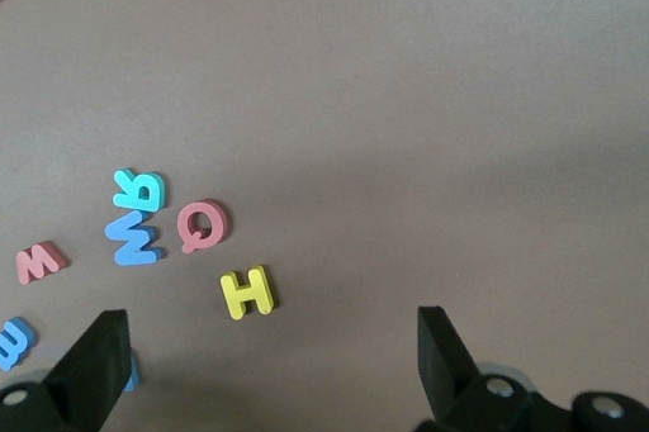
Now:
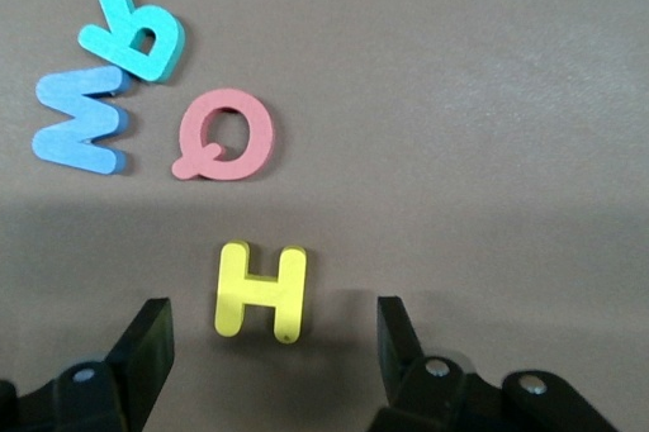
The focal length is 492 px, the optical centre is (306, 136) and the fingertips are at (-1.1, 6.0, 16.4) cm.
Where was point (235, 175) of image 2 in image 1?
[212, 243]
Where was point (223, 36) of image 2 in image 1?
[182, 175]
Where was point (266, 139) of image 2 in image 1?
[219, 221]
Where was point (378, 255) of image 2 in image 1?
[297, 256]
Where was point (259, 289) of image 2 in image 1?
[245, 293]
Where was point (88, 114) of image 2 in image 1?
[133, 237]
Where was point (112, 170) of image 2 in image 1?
[155, 259]
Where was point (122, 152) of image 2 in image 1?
[158, 248]
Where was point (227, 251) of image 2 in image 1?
[223, 280]
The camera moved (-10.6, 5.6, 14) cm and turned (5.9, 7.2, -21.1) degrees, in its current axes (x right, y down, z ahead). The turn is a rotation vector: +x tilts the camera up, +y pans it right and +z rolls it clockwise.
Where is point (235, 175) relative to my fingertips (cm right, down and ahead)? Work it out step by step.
Same point in image 1: (212, 243)
Lens distortion: small
Without the rotation = (212, 243) rotated by (-5.9, -7.2, 21.1) degrees = (100, 246)
Parallax in x = 100 - 235 = -135 px
Pixels from centre = 100 - 306 = -206 px
Depth = (focal length * move right - pixels from centre * move ahead) / parallax = (492 * (-10.6) - (-206) * 14) / (-135) = (-5215.2 - (-2884)) / (-135) = -2331.2 / (-135) = 17.3 cm
Right of the camera = (x - centre x) * depth / focal length = (235 - 306) * 17.3 / 492 = -2.5 cm
Down from the camera = (y - centre y) * depth / focal length = (175 - 136) * 17.3 / 492 = 1.4 cm
From the fingertips = (right, down, depth) - fingertips = (-2.5, 1.4, 17.3) - (-1.1, 6.0, 16.4) = (-1.4, -4.6, 0.9) cm
Between the fingers? no
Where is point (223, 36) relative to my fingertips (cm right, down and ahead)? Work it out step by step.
Same point in image 1: (182, 175)
Lens distortion: small
Without the rotation = (182, 175) rotated by (-5.9, -7.2, 21.1) degrees = (98, 167)
Parallax in y = 167 - 36 = 131 px
Pixels from centre = 167 - 136 = 31 px
Depth = (focal length * move down - pixels from centre * move ahead) / parallax = (492 * 5.6 - 31 * 14) / 131 = (2755.2 - 434) / 131 = 2321.2 / 131 = 17.7 cm
Right of the camera = (x - centre x) * depth / focal length = (223 - 306) * 17.7 / 492 = -3.0 cm
Down from the camera = (y - centre y) * depth / focal length = (36 - 136) * 17.7 / 492 = -3.6 cm
From the fingertips = (right, down, depth) - fingertips = (-3.0, -3.6, 17.7) - (-1.1, 6.0, 16.4) = (-1.9, -9.6, 1.3) cm
Between the fingers? no
